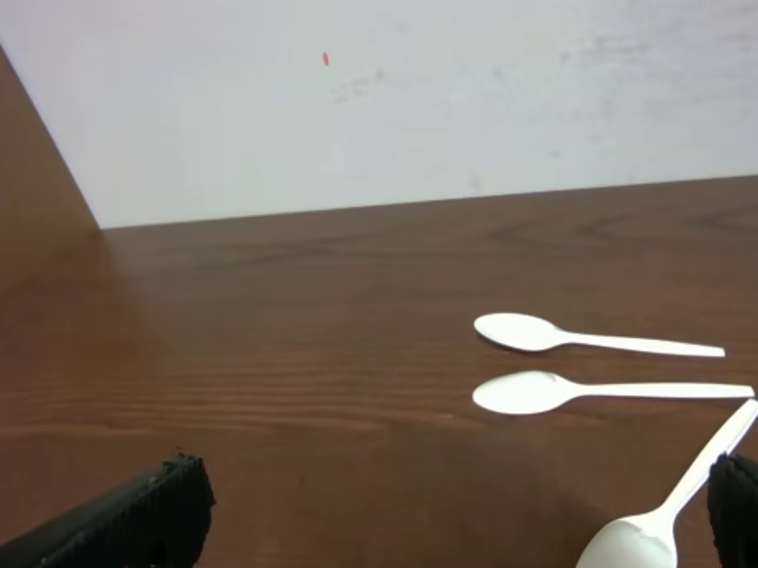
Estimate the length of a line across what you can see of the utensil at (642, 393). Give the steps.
Actual size ≈ 17.0 cm
Endpoints: (473, 393), (753, 393)
Size in pixels = 753 − 473 = 280 px
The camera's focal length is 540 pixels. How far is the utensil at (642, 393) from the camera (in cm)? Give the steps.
Distance = focal length × actual size / size in pixels = 540 × 17.0 / 280 = 32.8 cm
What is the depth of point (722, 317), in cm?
38.0
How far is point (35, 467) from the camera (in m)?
0.342
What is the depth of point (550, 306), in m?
0.419
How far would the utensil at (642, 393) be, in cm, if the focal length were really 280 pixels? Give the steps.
Distance = focal length × actual size / size in pixels = 280 × 17.0 / 280 = 17.0 cm
